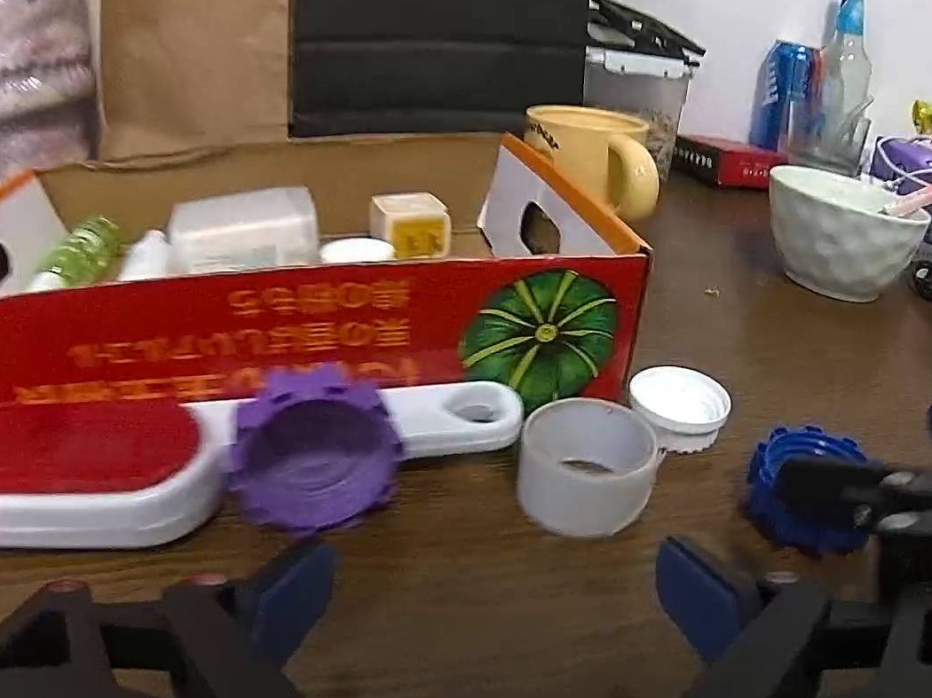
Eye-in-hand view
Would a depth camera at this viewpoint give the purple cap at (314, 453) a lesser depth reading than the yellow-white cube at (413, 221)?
yes
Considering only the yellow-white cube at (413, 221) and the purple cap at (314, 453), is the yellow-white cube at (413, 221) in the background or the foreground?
the background
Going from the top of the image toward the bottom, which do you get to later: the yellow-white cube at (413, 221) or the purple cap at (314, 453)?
the purple cap
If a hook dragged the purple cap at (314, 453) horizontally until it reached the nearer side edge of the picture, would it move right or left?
left
